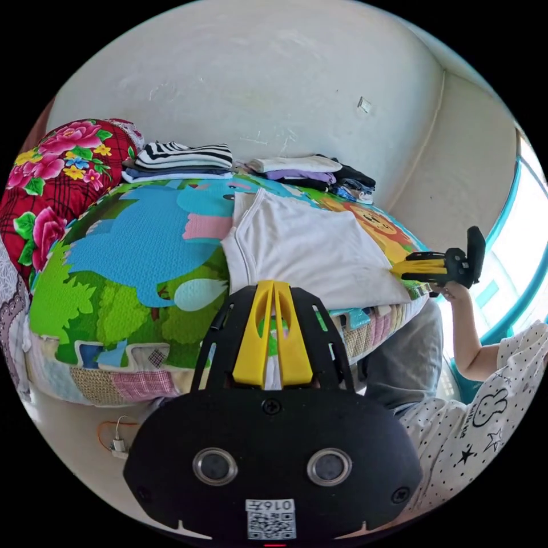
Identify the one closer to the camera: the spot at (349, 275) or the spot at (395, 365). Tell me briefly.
Closer: the spot at (349, 275)
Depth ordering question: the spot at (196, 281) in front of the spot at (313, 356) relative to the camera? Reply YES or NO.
NO
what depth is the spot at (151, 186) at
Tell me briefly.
0.373 m from the camera.
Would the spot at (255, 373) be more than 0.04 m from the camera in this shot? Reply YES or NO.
YES
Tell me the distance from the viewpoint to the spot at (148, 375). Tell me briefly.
Somewhere near 0.128 m.
